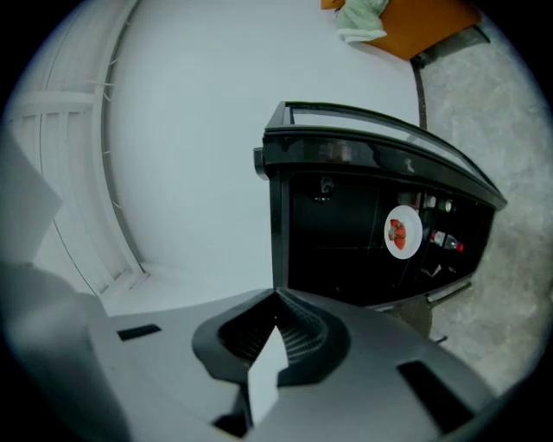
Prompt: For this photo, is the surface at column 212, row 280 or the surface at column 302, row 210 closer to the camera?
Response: It's the surface at column 302, row 210.

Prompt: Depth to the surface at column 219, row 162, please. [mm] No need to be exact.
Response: The camera is 679 mm from the surface at column 219, row 162.

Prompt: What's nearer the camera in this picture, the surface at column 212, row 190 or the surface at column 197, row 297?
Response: It looks like the surface at column 212, row 190 is nearer.

